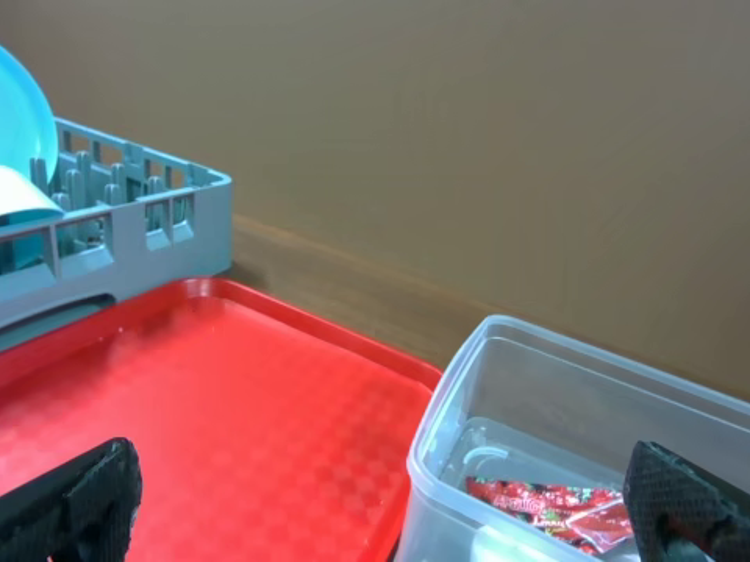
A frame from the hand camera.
How far does the hand have to reach forward to get level with the shiny red snack wrapper @ (580, 514) in millimetres? About 161mm along the axis.
What horizontal-and-vertical displacement aligns the gripper with the shiny red snack wrapper @ (580, 514) in millimetres? It needs 126mm right and 201mm down.
